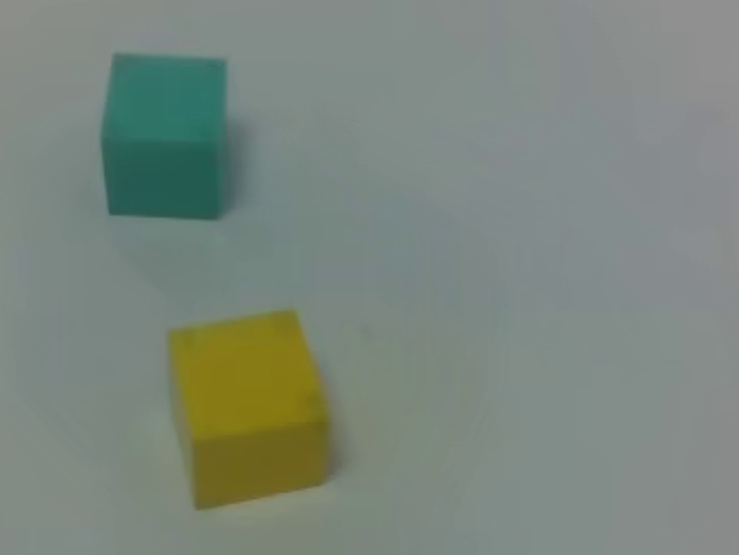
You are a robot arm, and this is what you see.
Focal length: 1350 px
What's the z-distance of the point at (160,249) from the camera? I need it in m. 0.484 meters.
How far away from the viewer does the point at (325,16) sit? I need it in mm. 583 millimeters.
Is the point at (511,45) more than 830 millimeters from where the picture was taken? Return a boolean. False
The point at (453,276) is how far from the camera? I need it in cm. 48.8 centimeters.
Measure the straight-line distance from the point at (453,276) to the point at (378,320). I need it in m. 0.036 meters.
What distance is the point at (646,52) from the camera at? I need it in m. 0.585 meters.
